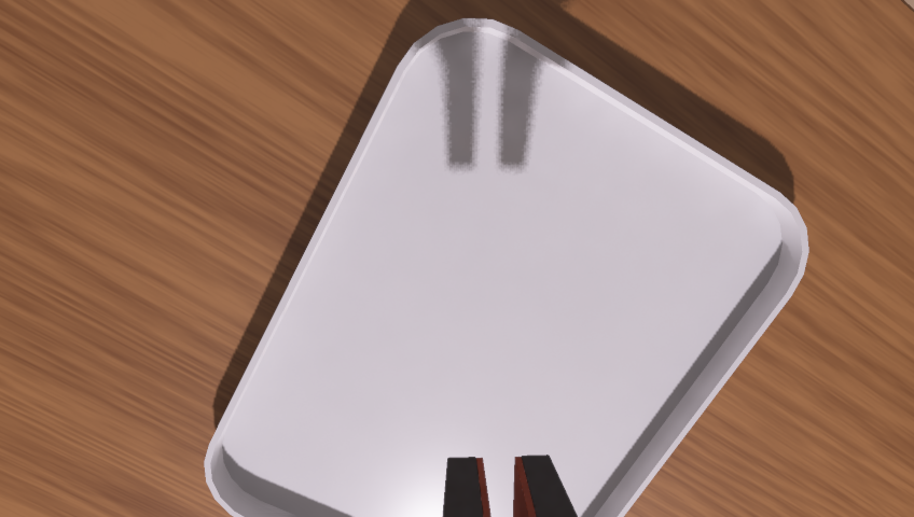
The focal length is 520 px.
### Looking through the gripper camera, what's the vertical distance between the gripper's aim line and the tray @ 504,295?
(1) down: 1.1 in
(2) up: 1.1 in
2

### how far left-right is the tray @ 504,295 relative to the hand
right: 0.4 in

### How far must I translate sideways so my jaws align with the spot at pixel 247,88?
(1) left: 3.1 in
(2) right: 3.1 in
1

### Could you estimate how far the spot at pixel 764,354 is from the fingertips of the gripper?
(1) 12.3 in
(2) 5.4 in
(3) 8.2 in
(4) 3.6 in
2

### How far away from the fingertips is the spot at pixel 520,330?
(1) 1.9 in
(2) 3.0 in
2

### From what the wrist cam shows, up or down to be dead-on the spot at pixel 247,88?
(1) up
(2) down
1

